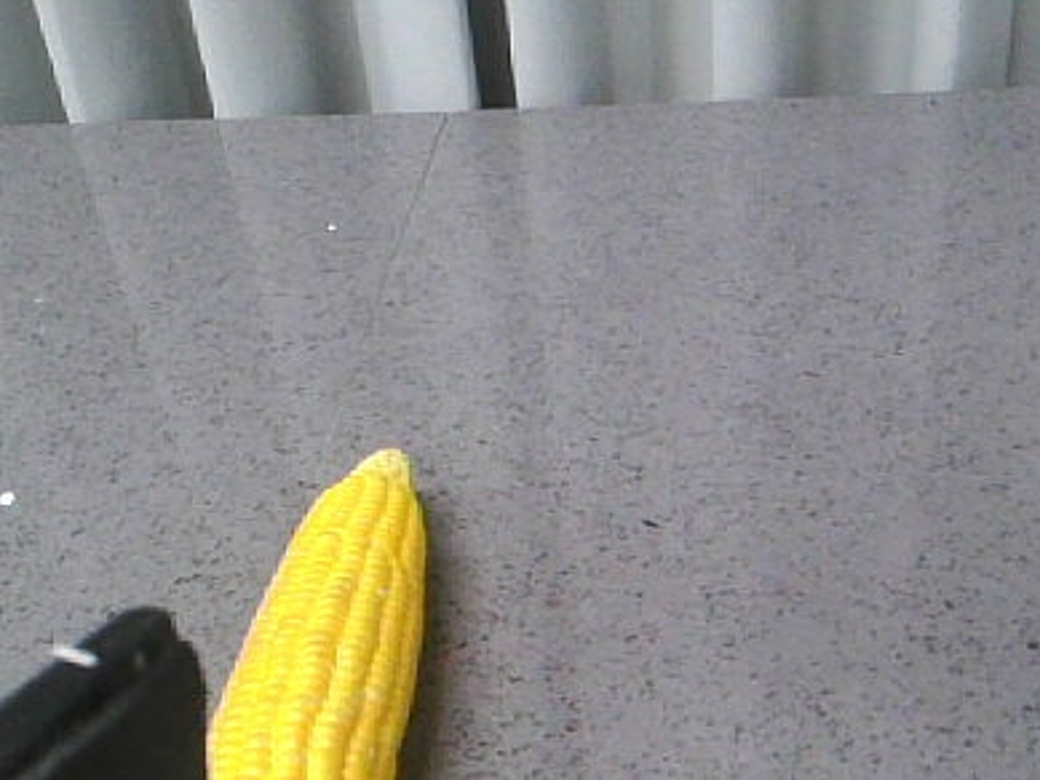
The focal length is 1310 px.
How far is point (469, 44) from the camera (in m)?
0.758
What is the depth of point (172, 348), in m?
0.553
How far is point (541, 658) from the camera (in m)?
0.395
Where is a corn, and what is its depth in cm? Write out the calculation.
Position in the image: (308, 725)
Endpoints: (221, 702), (399, 739)
Size in the image = sqrt((399 - 221)^2 + (739 - 702)^2) = 182 px
True size: about 4.5 cm
Depth = focal length * true size / size in the image = 1310 * 4.5 / 182 = 32.4 cm
